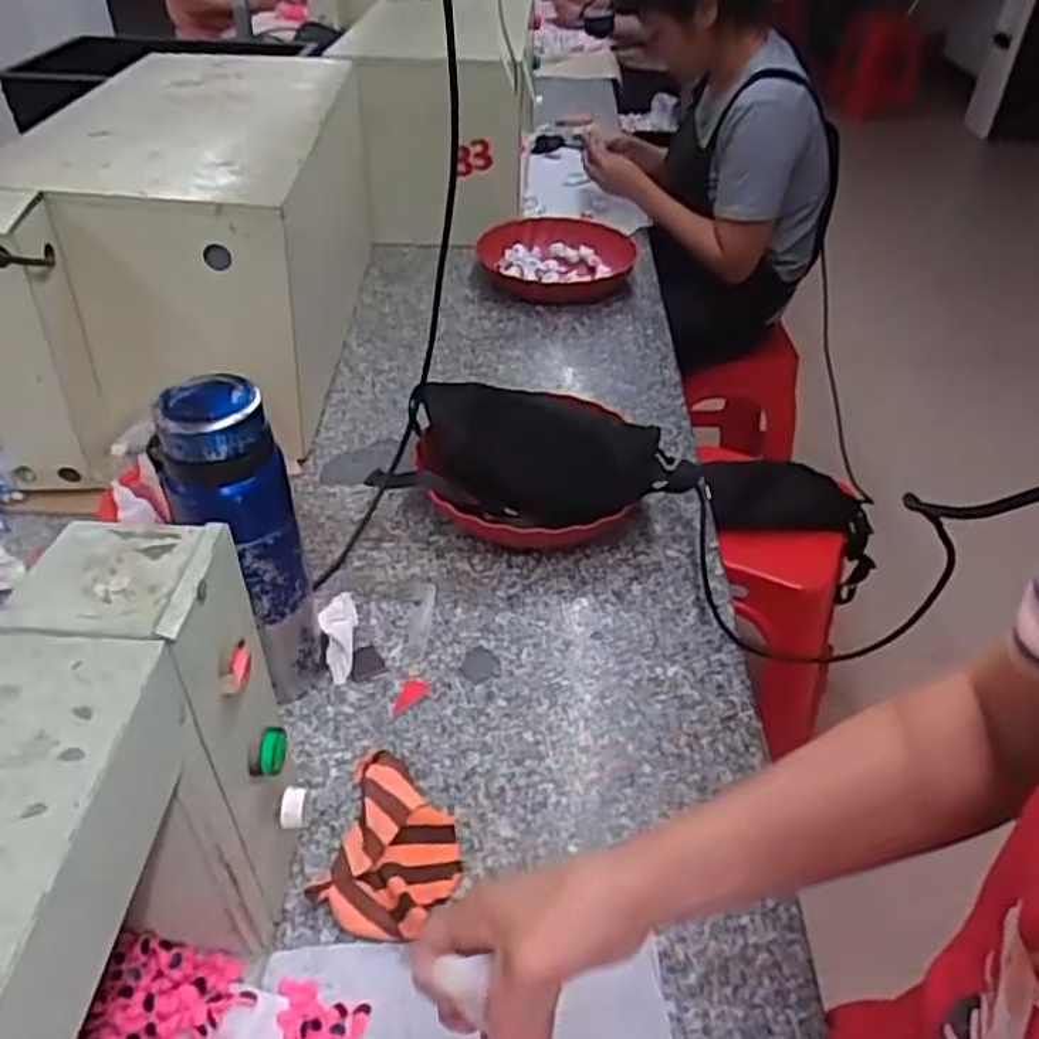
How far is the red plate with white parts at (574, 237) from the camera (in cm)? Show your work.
Edge pixels: (475, 249), (636, 257)
Physical span ~ 25.4 cm
Apparent span = sqrt((636 - 475)**2 + (257 - 249)**2) = 161 px
Focal length ~ 840 px
Depth = focal length * physical span / apparent span = 840 * 25.4 / 161 = 132.5 cm
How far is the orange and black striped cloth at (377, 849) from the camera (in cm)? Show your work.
Edge pixels: (408, 769), (342, 929)
Physical span ~ 12.2 cm
Apparent span = sqrt((408 - 342)**2 + (929 - 769)**2) = 173 px
Depth = focal length * physical span / apparent span = 840 * 12.2 / 173 = 59.2 cm
